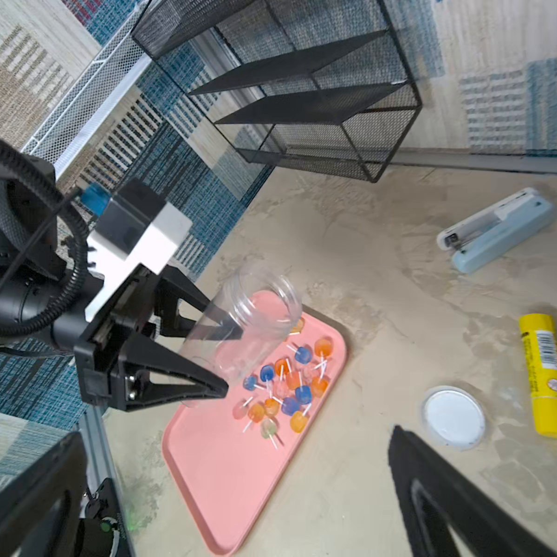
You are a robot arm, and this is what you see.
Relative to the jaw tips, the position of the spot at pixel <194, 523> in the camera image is lower.
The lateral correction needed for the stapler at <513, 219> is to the right.
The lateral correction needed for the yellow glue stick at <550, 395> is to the right.
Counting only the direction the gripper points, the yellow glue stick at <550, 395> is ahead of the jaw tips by 13.2 cm.
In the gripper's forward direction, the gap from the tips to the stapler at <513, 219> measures 27.1 cm.
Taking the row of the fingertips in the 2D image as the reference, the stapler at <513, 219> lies above it.
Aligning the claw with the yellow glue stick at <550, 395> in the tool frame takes 25.8 cm to the right and 11.3 cm down.
